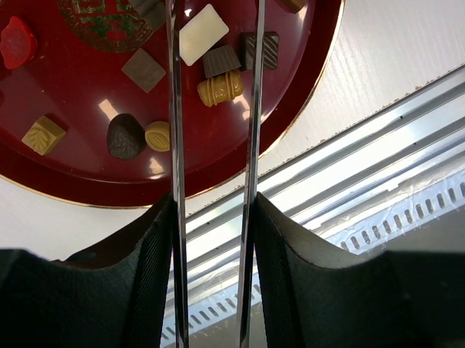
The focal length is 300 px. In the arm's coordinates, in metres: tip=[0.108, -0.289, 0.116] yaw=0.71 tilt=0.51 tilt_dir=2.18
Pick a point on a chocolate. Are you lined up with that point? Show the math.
Chocolate: pixel (220, 89)
Going straight down, the gripper lands at: (206, 142)
Offset right in the image ≈ 0.010 m
Offset up in the image ≈ 0.044 m
Image right, in the arm's axes = (cos(yaw), sin(yaw)) = (cos(0.71), sin(0.71)) = (0.758, 0.652)
Image up, in the arm's axes = (-sin(yaw), cos(yaw)) = (-0.652, 0.758)
Move = offset right * image right + offset up * image up = 0.010 * (0.758, 0.652) + 0.044 * (-0.652, 0.758) = (-0.021, 0.040) m
Target = tip + move = (0.108, -0.289) + (-0.021, 0.040) = (0.087, -0.249) m
Distance to move = sqrt((-0.021)^2 + 0.040^2) = 0.045 m
Lined up (within 0.02 m)? 0.045 >= 0.02, so no
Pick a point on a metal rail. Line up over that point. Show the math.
Metal rail: pixel (373, 156)
Going straight down, the gripper lands at: (206, 142)
Offset right in the image ≈ 0.146 m
Offset up in the image ≈ -0.016 m
Image right, in the arm's axes = (cos(yaw), sin(yaw)) = (cos(0.71), sin(0.71)) = (0.758, 0.652)
Image up, in the arm's axes = (-sin(yaw), cos(yaw)) = (-0.652, 0.758)
Move = offset right * image right + offset up * image up = 0.146 * (0.758, 0.652) + (-0.016) * (-0.652, 0.758) = (0.121, 0.083) m
Target = tip + move = (0.108, -0.289) + (0.121, 0.083) = (0.229, -0.206) m
Distance to move = sqrt(0.121^2 + 0.083^2) = 0.147 m
Lined up to begin with (within 0.02 m)? 0.147 >= 0.02, so no
